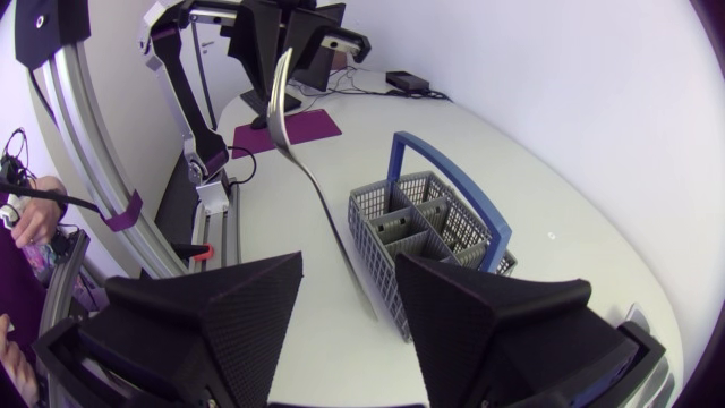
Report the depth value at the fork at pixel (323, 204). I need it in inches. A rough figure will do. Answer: about 20 inches
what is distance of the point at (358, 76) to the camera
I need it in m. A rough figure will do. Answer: about 1.39 metres
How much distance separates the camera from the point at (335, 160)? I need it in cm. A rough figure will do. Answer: about 68 centimetres
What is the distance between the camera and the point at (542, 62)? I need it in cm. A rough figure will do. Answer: about 56 centimetres
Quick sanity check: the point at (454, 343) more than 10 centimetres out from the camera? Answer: no
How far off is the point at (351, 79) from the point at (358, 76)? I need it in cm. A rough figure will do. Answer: about 9 centimetres
